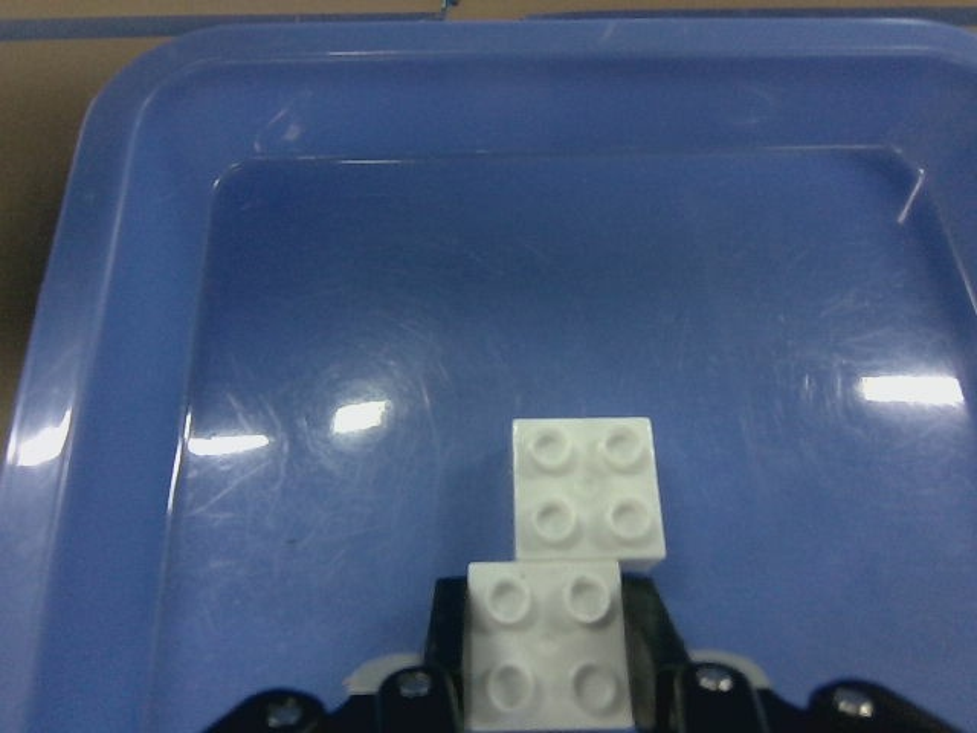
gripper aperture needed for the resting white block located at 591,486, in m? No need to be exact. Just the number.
0.03
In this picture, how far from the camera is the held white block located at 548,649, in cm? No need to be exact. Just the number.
14
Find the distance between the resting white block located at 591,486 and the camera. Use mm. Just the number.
157
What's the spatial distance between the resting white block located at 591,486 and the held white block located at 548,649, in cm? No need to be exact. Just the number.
4
